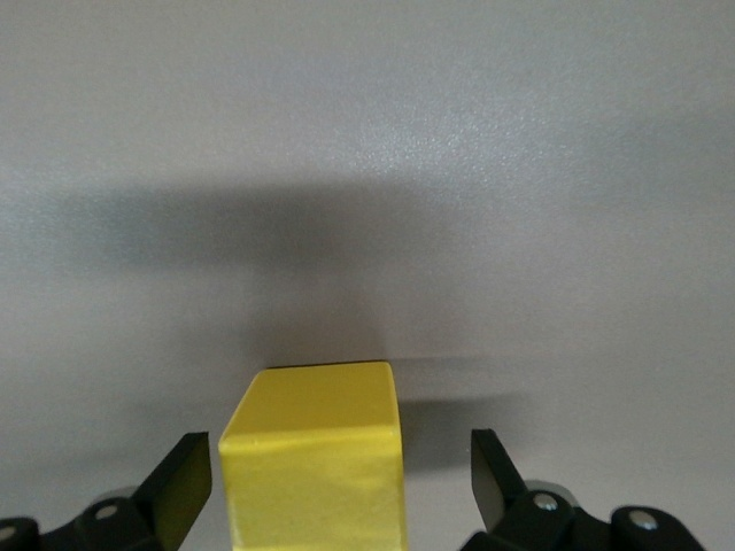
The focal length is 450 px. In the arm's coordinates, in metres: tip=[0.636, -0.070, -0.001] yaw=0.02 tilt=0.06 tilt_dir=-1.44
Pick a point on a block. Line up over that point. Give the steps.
Block: at (311, 460)
Where the gripper would land: (341, 439)
Gap right in the picture ~ -0.006 m
Gap up in the picture ~ 0.018 m (measured in the arm's xy plane; from this camera angle, the point appears below the landing spot)
Picture right, in the arm's axes = (cos(yaw), sin(yaw)) = (cos(0.02), sin(0.02)) = (1.000, 0.020)
Picture up, in the arm's axes = (-sin(yaw), cos(yaw)) = (-0.020, 1.000)
Move = gap right * picture right + gap up * picture up = -0.006 * (1.000, 0.020) + 0.018 * (-0.020, 1.000) = (-0.006, 0.018) m
Target = tip + move = (0.636, -0.070) + (-0.006, 0.018) = (0.630, -0.052) m
Distance to move = sqrt((-0.006)**2 + 0.018**2) = 0.019 m
Lined up already (within 0.02 m)? 0.019 < 0.02, so yes
